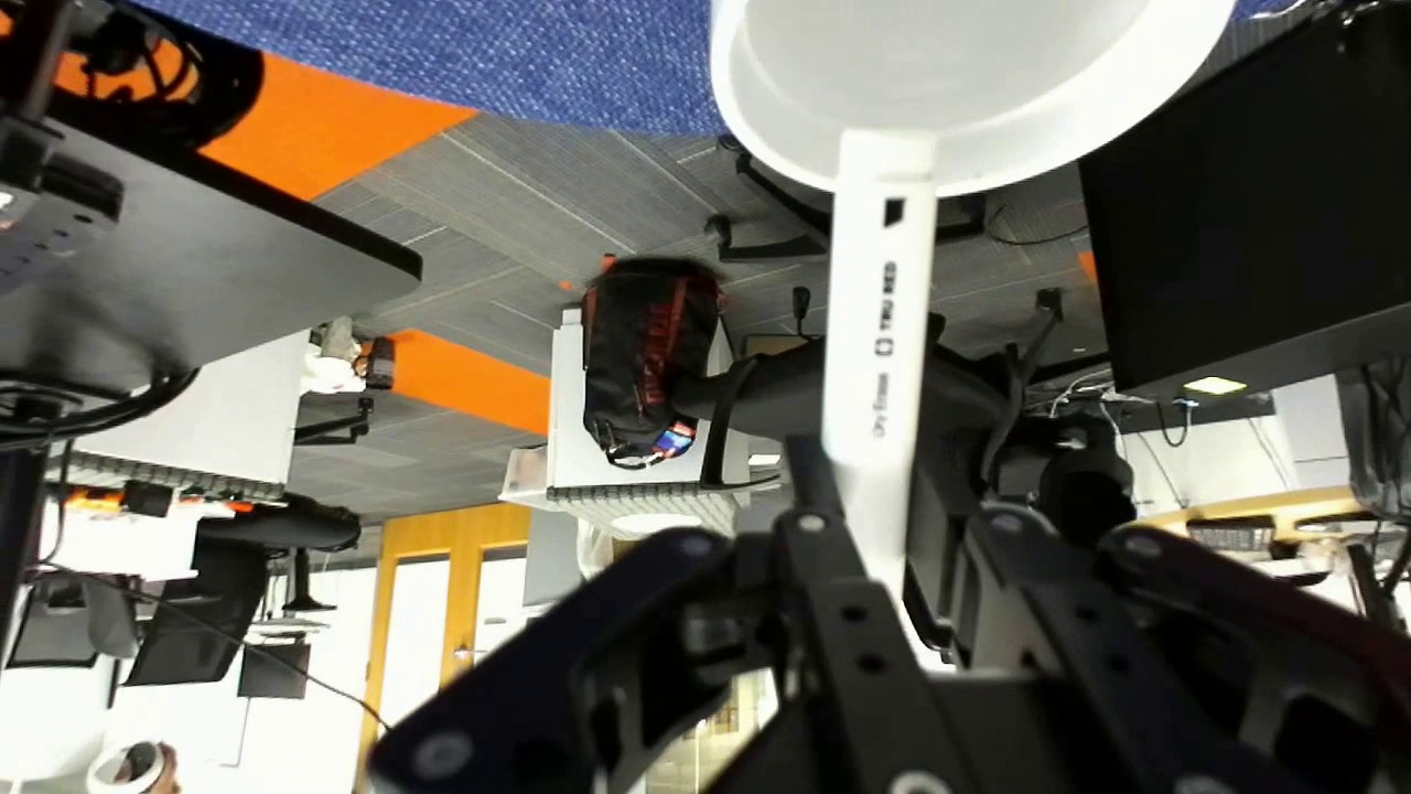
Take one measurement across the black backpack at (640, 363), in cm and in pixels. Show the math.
Physical size ≈ 33.2 cm
Edge pixels: (584, 363), (706, 363)
Apparent size = 706 − 584 = 122 px
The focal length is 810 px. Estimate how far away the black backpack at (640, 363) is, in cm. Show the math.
Depth = focal length × physical size / apparent size = 810 × 33.2 / 122 = 220.4 cm
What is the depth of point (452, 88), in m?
0.318
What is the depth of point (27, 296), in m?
0.502
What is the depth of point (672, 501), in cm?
226.2
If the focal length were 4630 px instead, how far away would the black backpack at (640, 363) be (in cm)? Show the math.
Depth = focal length × physical size / apparent size = 4630 × 33.2 / 122 = 1260.0 cm
